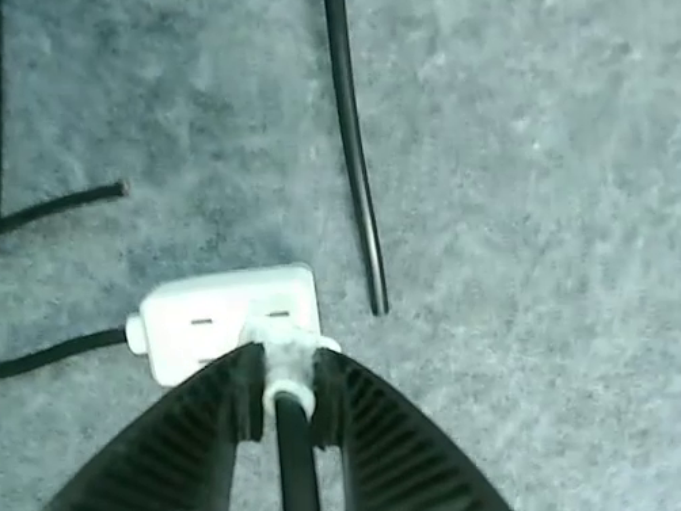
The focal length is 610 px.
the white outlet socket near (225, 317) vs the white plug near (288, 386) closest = The white plug.
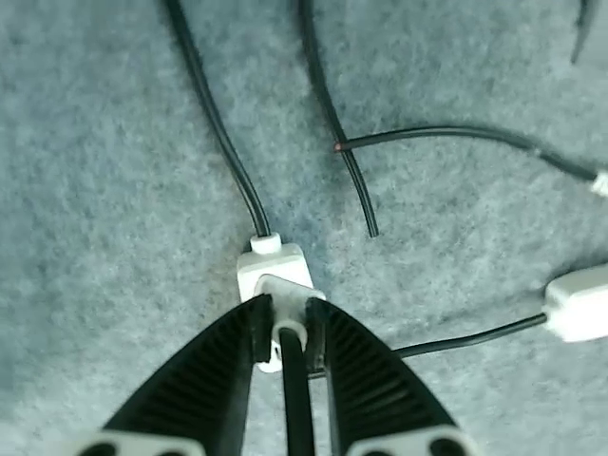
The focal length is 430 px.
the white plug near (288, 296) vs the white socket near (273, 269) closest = The white plug.
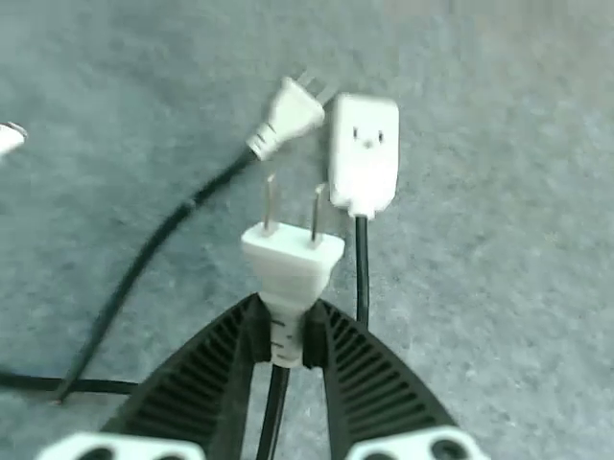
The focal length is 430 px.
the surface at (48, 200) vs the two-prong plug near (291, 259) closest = The two-prong plug near (291, 259).
